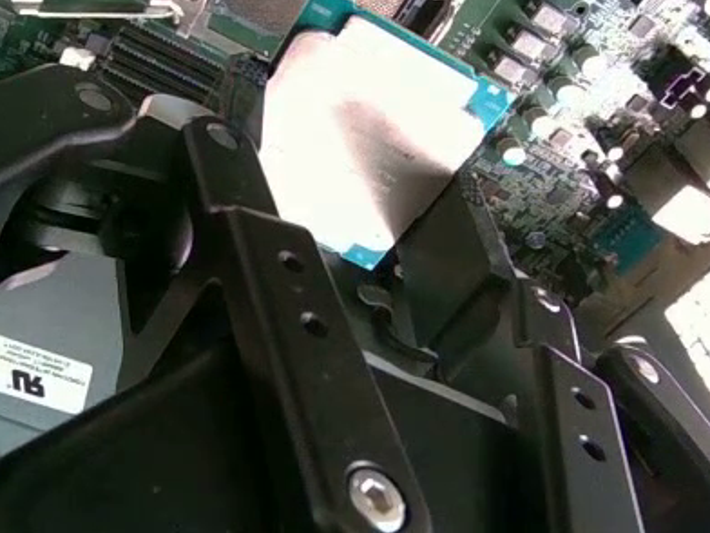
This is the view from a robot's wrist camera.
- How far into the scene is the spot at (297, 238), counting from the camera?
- 9.4 cm
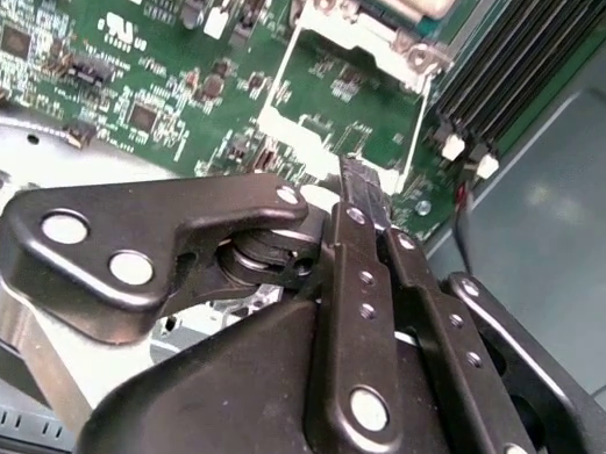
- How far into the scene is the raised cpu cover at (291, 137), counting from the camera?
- 16.4 cm
